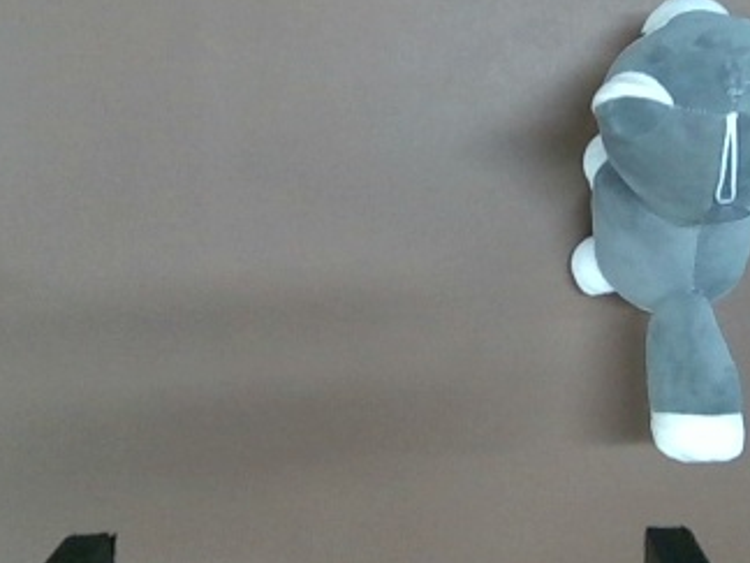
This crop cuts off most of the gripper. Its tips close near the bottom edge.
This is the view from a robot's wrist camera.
[INFO] the grey husky plush near (709, 107) ahead of fingertips along the approach axis: 30.6 cm
[INFO] the grey husky plush near (709, 107) side-to-side offset relative to the gripper: Right 15.2 cm
[INFO] Wrist-cam up/down from the gripper's centerline toward the grey husky plush near (709, 107): Up
